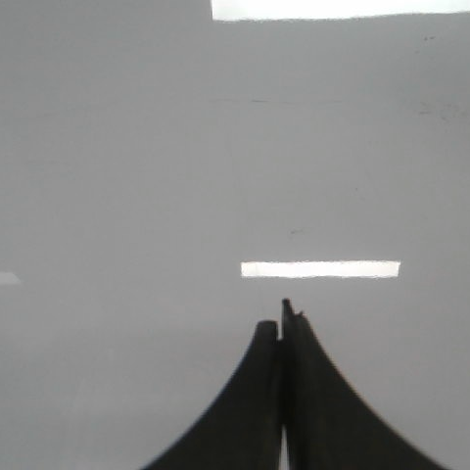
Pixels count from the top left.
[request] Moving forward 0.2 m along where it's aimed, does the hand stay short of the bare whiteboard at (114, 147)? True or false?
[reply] true
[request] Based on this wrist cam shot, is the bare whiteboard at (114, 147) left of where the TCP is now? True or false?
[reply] true
